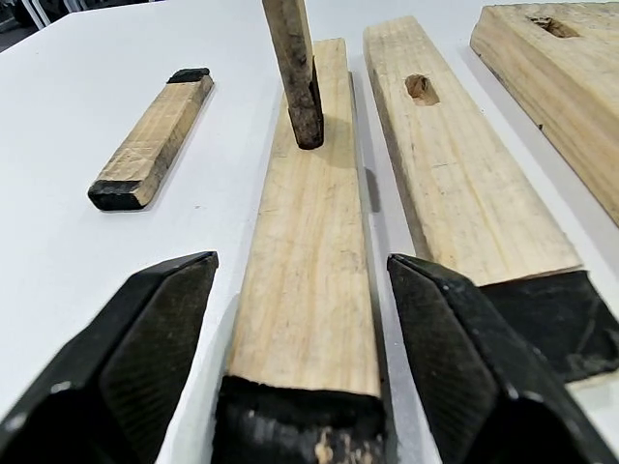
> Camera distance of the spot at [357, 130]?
approx. 161 mm
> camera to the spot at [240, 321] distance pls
approx. 81 mm
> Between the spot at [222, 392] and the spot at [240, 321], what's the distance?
approx. 18 mm
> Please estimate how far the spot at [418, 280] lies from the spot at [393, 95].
approx. 107 mm
